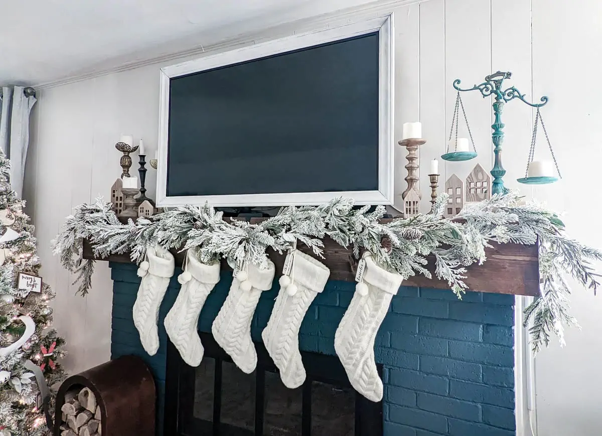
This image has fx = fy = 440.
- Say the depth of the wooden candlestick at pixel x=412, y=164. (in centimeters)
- 142.3 cm
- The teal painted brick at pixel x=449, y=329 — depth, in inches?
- 56.6 in
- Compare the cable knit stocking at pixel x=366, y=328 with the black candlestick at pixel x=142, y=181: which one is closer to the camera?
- the cable knit stocking
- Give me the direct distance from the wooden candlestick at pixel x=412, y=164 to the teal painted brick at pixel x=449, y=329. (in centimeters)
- 55.0 cm
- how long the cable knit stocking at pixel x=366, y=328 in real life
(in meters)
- 0.404 m
